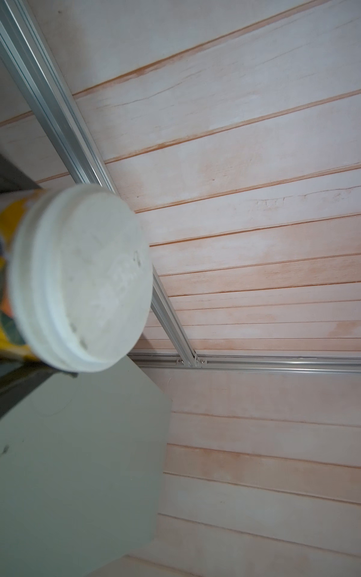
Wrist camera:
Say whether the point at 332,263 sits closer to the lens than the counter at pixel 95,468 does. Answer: No
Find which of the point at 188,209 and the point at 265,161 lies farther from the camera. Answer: point at 188,209
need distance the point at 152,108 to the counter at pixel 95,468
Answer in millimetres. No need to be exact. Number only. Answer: 409
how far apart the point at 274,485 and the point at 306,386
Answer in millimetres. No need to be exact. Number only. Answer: 227
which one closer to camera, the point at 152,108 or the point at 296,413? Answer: point at 152,108
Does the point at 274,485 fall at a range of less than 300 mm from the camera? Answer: No
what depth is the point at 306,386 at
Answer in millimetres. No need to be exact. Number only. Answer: 535
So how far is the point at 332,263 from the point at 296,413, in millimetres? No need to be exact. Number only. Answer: 393
